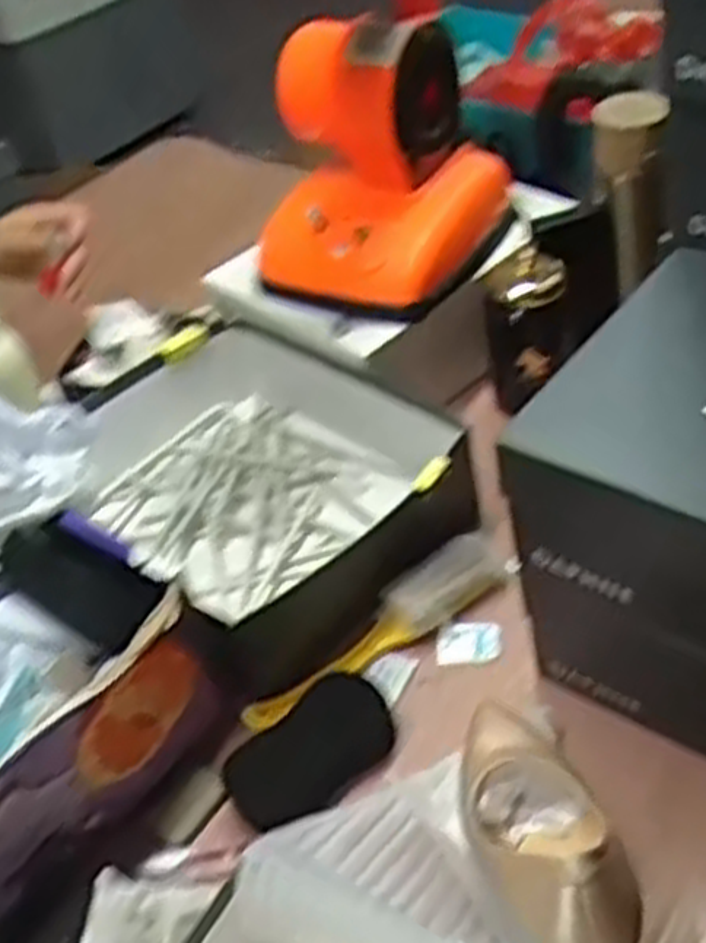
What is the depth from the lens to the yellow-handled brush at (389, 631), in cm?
86.9
